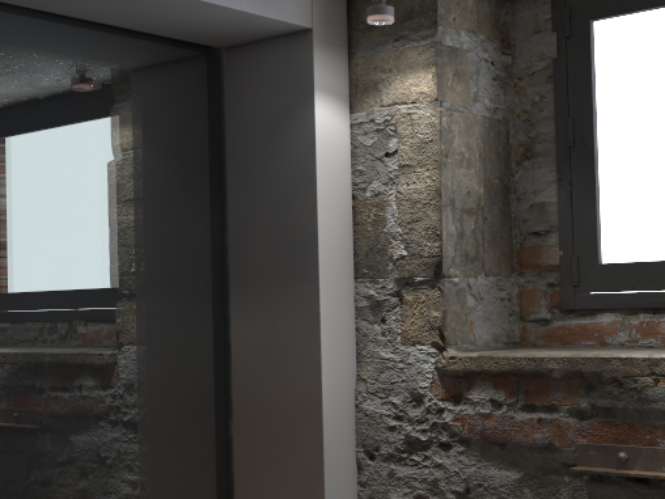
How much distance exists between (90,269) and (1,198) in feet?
1.08

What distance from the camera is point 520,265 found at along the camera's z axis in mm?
3501

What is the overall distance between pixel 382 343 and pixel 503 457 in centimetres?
50

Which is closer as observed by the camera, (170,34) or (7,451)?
(7,451)

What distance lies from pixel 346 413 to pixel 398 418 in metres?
0.16

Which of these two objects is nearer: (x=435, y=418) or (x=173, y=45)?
(x=435, y=418)

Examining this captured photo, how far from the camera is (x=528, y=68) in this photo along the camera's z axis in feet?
11.5

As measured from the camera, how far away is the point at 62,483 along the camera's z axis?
3.08 meters

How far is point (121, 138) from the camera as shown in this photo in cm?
329

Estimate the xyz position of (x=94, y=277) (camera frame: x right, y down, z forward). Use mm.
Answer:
(-652, 76, 3197)

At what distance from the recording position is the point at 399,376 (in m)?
3.32

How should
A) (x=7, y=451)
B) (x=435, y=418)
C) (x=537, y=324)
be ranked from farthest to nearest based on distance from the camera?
1. (x=537, y=324)
2. (x=435, y=418)
3. (x=7, y=451)

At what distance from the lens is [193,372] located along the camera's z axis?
3452 millimetres

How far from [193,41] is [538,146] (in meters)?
1.08

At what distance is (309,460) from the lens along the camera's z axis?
334cm

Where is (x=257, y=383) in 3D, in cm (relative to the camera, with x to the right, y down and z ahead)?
(-23, 40, 348)

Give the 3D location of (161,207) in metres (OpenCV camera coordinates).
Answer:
(-0.50, -0.12, 3.39)

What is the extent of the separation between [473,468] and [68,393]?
111cm

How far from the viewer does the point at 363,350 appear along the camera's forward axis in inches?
135

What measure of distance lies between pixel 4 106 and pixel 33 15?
27 centimetres

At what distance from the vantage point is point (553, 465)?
2.98m

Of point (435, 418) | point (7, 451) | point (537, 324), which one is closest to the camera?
point (7, 451)

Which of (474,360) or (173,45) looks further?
(173,45)
